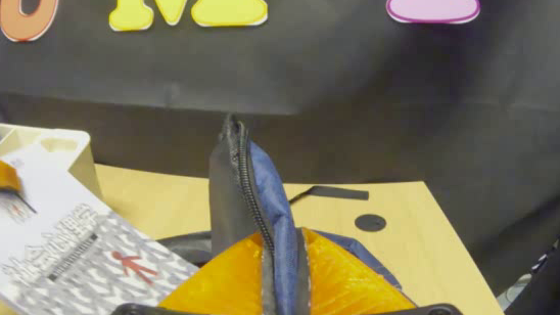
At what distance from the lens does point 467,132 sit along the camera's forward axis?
1.863 ft

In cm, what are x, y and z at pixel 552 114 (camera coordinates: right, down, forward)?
(53.1, -7.1, 49.0)

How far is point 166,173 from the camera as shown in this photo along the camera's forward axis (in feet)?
2.402

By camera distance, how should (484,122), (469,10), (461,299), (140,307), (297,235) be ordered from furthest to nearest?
(484,122), (469,10), (461,299), (297,235), (140,307)

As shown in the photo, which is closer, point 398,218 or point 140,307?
point 140,307

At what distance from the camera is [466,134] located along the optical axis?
0.570m

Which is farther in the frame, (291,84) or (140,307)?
(291,84)

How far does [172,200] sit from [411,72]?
520mm

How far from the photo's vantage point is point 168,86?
2.035 feet

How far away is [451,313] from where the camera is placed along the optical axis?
0.071m

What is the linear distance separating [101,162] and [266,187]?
0.741 m

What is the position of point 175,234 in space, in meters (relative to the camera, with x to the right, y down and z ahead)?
(-0.173, 0.151, 0.534)

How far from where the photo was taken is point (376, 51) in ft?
1.699

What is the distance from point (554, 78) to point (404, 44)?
322 mm

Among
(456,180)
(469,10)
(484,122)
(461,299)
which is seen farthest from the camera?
(456,180)

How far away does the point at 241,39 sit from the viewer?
559 millimetres

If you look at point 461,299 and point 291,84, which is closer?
point 461,299

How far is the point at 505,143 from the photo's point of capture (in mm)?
550

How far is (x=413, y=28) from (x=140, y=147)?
61.4 cm

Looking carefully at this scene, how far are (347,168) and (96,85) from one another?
57.7 cm

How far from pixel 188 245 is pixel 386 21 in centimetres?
48.1

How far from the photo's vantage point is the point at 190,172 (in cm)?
71.5

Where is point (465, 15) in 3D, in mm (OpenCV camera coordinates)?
(307, -251, 442)
